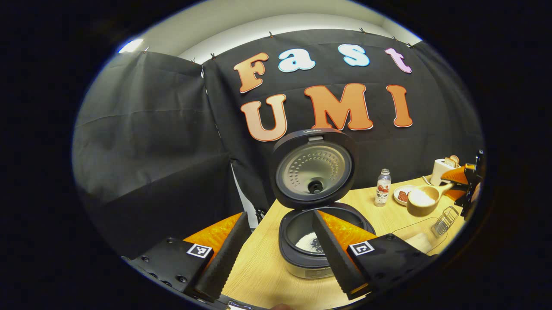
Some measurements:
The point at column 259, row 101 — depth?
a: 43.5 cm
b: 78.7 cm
b: 78.7 cm
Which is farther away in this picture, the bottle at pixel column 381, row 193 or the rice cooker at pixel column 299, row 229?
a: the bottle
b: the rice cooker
a: the bottle
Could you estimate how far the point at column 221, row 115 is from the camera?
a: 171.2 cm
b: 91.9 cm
b: 91.9 cm
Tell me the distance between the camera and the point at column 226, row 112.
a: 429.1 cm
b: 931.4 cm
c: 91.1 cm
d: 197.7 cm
c: 91.1 cm
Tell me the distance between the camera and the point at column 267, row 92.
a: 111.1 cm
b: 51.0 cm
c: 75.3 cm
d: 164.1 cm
c: 75.3 cm
